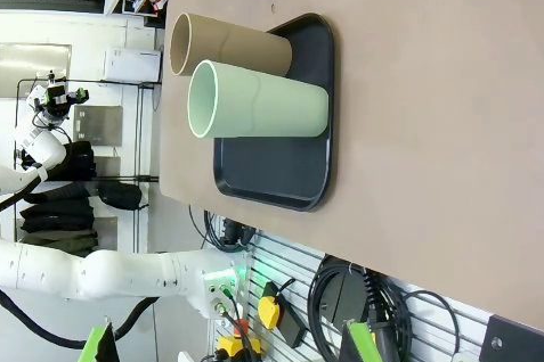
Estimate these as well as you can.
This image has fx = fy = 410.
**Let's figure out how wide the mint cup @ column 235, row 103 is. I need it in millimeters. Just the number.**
72

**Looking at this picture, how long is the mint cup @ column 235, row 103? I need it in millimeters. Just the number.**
169

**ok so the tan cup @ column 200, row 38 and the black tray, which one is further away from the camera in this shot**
black tray

